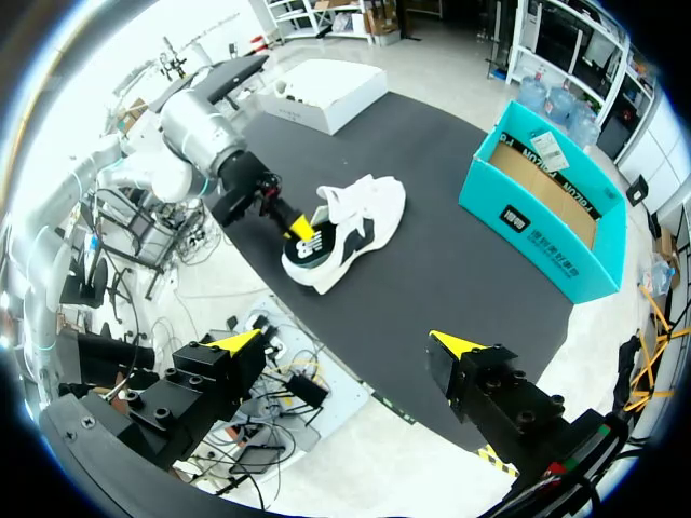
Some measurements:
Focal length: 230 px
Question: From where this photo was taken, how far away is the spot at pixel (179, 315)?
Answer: 142.6 cm

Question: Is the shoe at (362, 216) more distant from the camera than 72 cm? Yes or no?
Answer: No

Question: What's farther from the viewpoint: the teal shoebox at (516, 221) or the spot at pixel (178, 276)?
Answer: The spot at pixel (178, 276)

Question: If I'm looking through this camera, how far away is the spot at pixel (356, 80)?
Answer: 54.8 cm

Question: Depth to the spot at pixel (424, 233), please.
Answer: 45.8 cm

